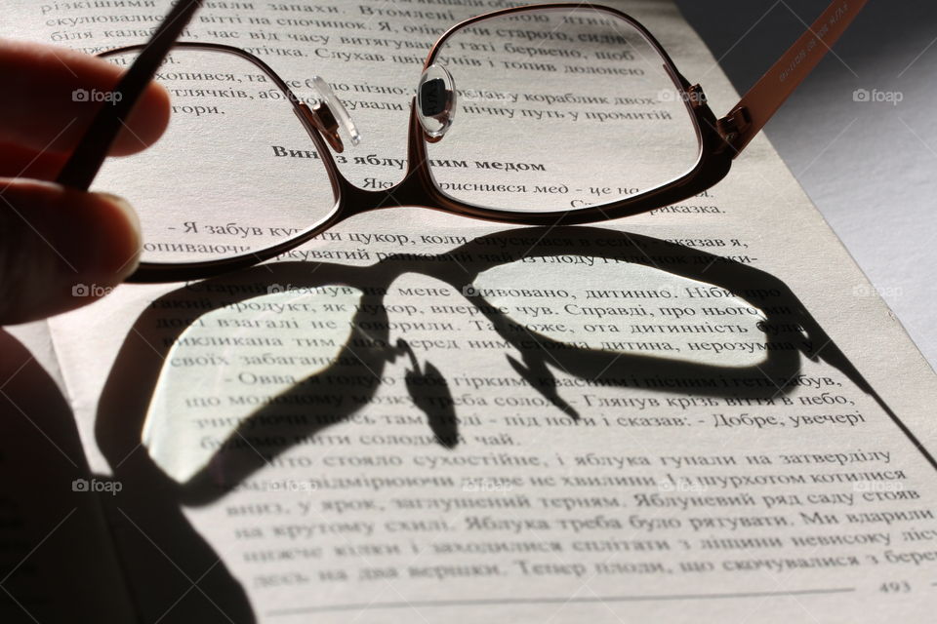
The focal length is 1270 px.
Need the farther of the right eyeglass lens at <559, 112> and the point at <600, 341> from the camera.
The right eyeglass lens at <559, 112>.
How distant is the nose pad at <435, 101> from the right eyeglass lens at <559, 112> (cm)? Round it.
Around 4 cm.
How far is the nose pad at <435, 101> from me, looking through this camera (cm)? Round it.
Around 22 cm.
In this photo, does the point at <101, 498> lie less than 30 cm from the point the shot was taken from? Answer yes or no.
Yes.
